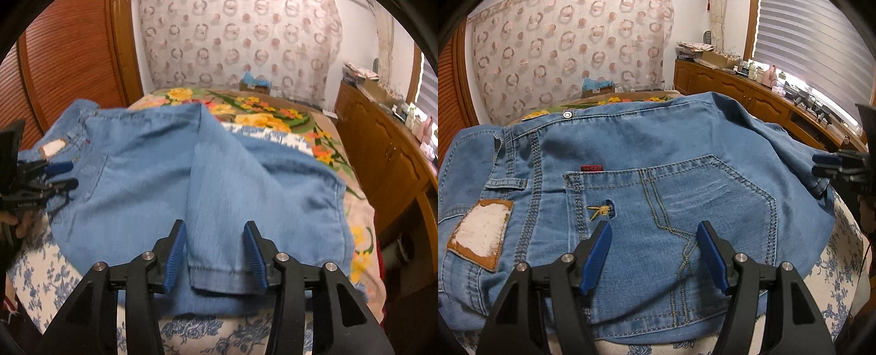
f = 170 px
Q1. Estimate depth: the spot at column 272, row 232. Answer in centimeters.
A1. 13.6 cm

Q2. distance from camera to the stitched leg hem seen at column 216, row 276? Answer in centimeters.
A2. 10.9 cm

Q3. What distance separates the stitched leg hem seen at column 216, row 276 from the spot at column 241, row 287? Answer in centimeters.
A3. 2.0 cm

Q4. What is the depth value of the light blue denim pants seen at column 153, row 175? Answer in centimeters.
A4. 18.1 cm

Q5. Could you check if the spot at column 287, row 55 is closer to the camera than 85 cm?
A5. no

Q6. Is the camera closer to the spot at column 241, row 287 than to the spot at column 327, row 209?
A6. yes

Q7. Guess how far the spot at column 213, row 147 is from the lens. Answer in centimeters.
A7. 18.1 cm

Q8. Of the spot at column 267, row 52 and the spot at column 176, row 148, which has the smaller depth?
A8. the spot at column 176, row 148

